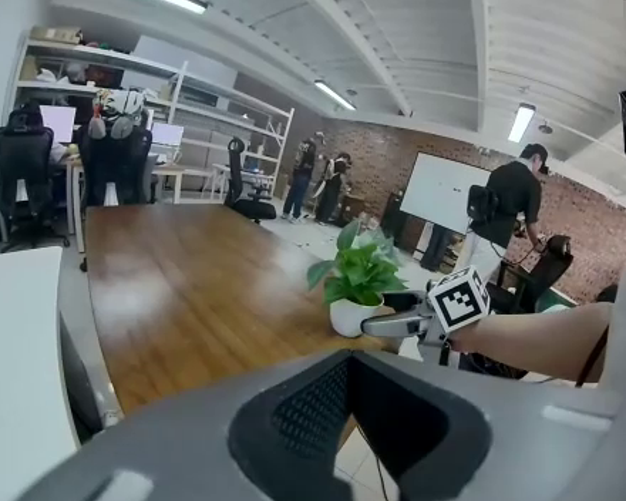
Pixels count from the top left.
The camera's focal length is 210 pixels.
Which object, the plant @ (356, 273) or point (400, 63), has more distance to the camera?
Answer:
Point (400, 63)
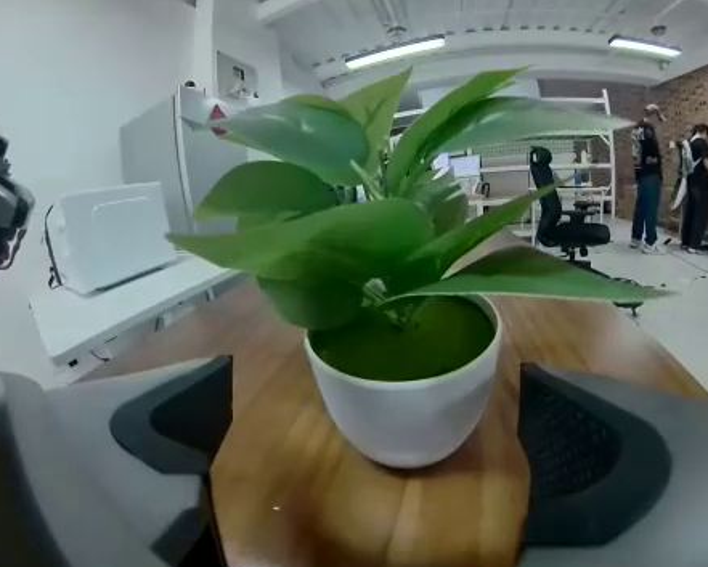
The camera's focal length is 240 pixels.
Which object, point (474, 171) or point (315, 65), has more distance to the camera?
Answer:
Point (315, 65)
